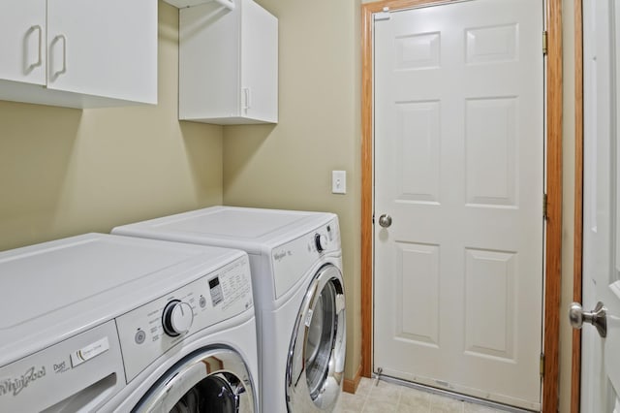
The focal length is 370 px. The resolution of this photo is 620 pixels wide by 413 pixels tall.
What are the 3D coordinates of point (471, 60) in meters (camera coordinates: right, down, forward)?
(0.82, -0.74, 1.90)

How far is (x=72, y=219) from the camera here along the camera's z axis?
1431 mm

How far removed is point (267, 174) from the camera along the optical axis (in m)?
2.20

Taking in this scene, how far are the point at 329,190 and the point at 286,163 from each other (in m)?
0.31

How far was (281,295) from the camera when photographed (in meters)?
1.19

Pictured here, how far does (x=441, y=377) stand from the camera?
206cm

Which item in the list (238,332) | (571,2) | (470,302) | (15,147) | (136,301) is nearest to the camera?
(136,301)

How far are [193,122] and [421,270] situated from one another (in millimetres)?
1491

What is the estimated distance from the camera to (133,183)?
1676 millimetres

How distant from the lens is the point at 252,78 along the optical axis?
1864 mm

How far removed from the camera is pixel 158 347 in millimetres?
744

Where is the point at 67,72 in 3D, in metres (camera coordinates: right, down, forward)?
(-0.67, -0.37, 1.02)

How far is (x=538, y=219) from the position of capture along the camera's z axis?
1.83 m

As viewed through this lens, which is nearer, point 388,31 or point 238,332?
point 238,332

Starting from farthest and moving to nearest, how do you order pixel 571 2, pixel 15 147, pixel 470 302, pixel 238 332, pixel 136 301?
pixel 470 302 → pixel 571 2 → pixel 15 147 → pixel 238 332 → pixel 136 301

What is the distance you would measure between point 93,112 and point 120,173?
27 centimetres

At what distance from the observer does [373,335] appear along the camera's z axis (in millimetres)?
2184

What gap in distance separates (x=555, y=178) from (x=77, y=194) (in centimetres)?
209

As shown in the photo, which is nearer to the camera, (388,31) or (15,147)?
(15,147)

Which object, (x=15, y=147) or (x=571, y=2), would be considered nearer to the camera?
(x=15, y=147)

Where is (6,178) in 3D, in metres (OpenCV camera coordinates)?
(-1.01, -0.09, 1.23)

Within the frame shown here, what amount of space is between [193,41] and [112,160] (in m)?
0.74

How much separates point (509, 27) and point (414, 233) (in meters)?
1.13
